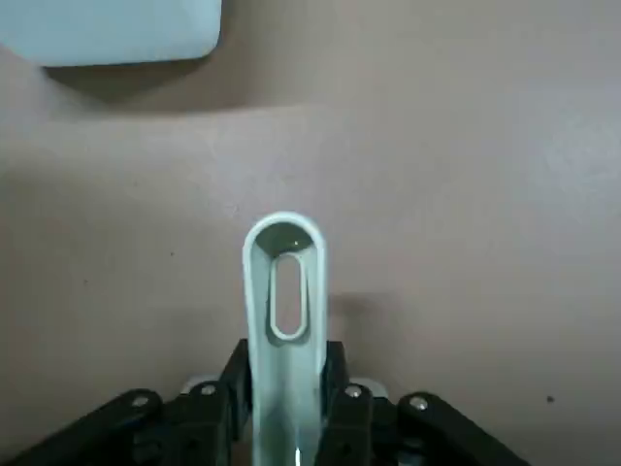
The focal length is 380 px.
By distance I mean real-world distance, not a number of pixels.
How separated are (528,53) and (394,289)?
171 millimetres

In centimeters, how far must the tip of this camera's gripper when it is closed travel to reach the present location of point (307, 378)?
0.9

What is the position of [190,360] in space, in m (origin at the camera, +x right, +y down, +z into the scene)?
(-0.072, 0.072, 0.222)

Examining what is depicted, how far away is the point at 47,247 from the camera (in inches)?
9.51

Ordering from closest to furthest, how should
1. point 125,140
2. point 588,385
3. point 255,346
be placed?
point 255,346 < point 588,385 < point 125,140

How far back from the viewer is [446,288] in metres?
0.216

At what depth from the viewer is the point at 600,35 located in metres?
0.233

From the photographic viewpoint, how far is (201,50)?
23.9 cm

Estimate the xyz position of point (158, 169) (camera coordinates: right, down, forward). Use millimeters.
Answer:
(-100, -45, 243)

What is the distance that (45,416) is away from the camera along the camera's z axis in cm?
22.4

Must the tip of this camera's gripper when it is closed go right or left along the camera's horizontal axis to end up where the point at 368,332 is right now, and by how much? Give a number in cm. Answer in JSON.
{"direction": "right", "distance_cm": 4.0}

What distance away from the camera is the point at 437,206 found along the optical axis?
0.735 feet

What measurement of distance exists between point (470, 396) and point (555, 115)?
0.175 meters

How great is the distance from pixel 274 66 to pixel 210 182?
0.289ft

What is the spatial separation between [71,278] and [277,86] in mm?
180

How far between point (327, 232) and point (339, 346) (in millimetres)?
96

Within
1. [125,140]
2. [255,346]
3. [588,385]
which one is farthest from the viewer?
[125,140]

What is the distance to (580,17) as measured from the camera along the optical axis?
236 mm

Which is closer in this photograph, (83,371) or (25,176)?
(83,371)

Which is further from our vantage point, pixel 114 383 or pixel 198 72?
pixel 198 72

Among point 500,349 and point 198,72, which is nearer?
point 500,349

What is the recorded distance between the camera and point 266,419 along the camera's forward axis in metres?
0.146

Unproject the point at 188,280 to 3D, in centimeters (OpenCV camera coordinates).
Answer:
(-7.5, 2.5, 23.0)

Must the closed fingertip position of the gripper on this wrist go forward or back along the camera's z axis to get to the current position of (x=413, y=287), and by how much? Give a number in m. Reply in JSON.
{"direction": "forward", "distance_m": 0.061}

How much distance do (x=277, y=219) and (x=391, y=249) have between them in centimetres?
9.9

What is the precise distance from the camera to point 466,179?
0.225 m

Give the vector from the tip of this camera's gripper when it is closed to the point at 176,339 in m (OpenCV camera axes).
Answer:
(-0.073, 0.010, 0.068)
